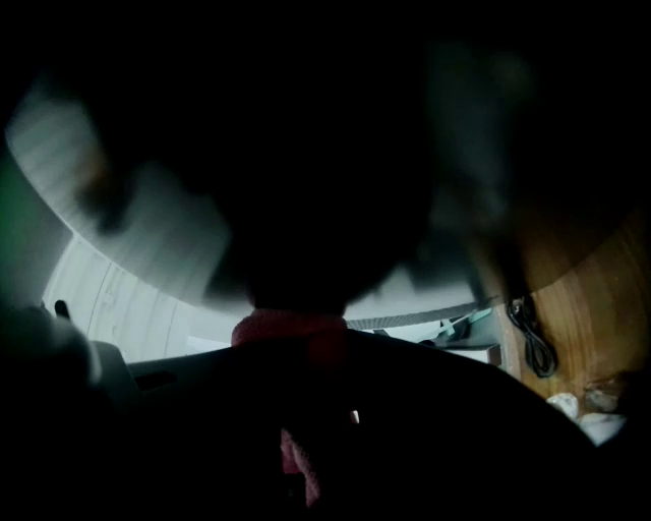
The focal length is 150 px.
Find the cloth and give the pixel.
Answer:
[289, 329]

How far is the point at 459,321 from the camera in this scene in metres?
0.815

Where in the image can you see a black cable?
[528,335]
